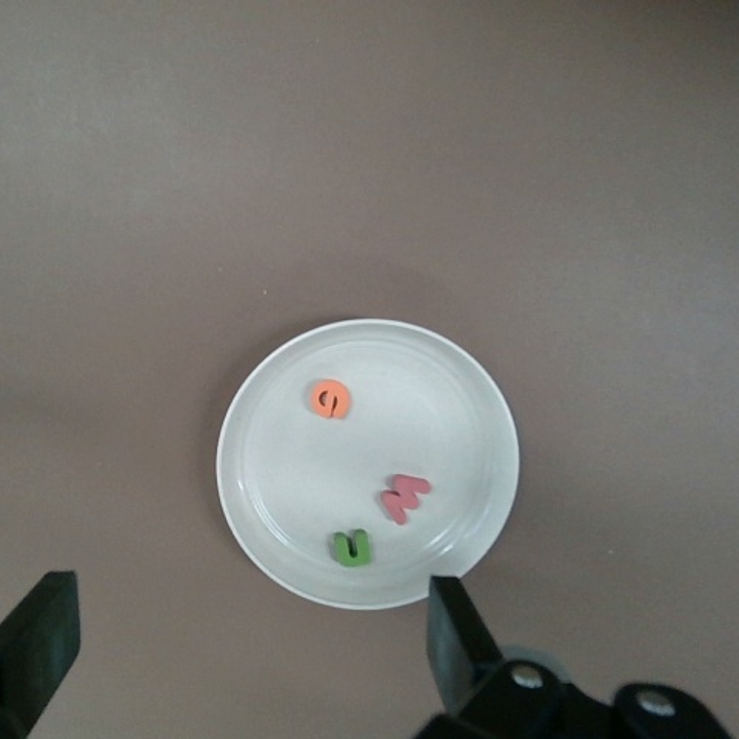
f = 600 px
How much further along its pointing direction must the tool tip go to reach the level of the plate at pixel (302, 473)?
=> 0.244 m
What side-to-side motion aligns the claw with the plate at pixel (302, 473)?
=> 0.016 m to the right
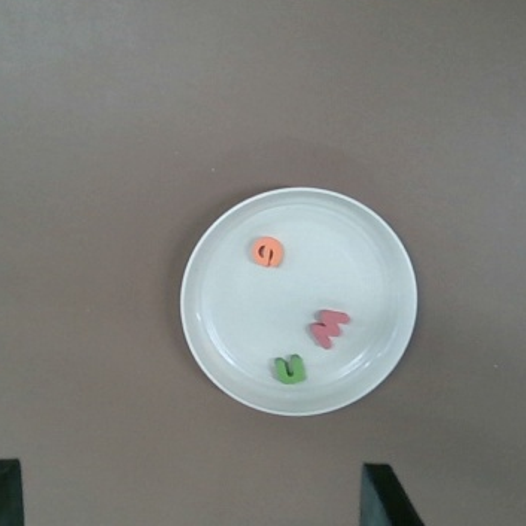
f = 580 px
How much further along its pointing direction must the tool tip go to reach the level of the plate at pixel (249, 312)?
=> 0.341 m
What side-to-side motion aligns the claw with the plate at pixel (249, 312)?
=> 0.027 m to the right
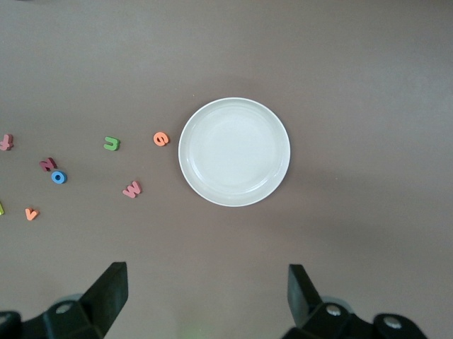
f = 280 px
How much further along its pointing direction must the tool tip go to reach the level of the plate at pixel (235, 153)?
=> 0.352 m
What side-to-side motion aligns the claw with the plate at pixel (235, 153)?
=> 0.027 m to the right
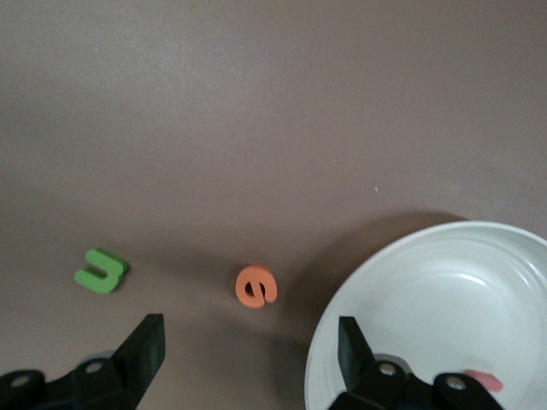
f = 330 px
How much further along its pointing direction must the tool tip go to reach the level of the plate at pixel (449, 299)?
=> 0.054 m
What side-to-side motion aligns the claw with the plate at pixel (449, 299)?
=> 0.127 m to the right
